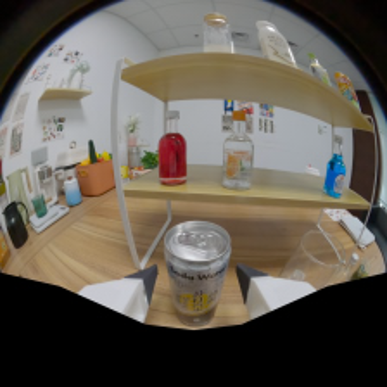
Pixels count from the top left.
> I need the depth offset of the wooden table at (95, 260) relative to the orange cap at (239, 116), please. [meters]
about 0.088m
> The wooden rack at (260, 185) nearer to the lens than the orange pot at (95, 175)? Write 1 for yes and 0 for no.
1
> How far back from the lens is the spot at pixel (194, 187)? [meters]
about 0.194m
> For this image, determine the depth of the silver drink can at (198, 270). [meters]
about 0.096m
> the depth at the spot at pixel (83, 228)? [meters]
about 0.347m
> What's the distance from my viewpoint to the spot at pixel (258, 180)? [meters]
about 0.230m
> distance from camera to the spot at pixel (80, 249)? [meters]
about 0.266m
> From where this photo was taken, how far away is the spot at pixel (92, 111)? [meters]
about 0.790m
